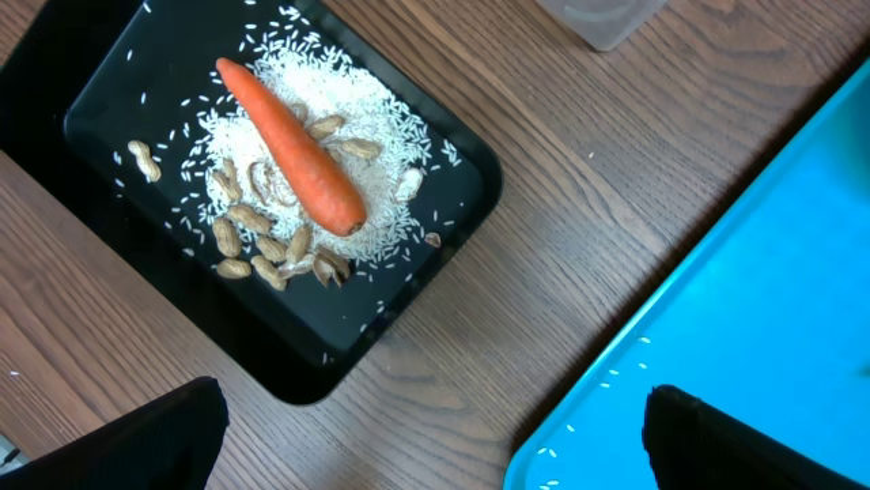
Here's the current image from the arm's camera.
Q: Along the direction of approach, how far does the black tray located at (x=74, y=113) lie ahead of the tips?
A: 0.226 m from the fingertips.
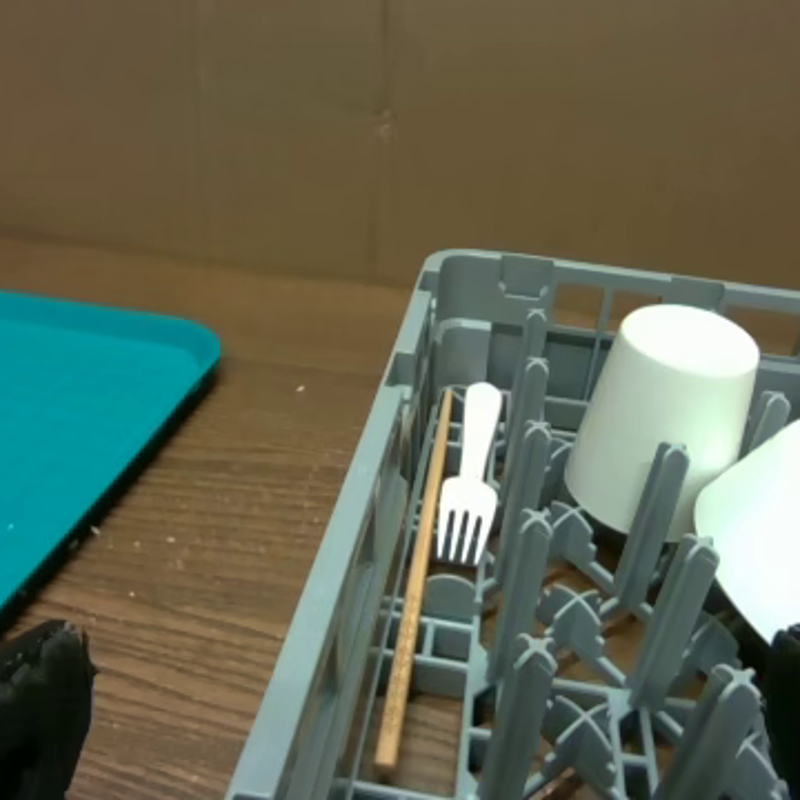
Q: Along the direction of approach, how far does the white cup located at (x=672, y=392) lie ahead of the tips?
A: 0.190 m from the fingertips.
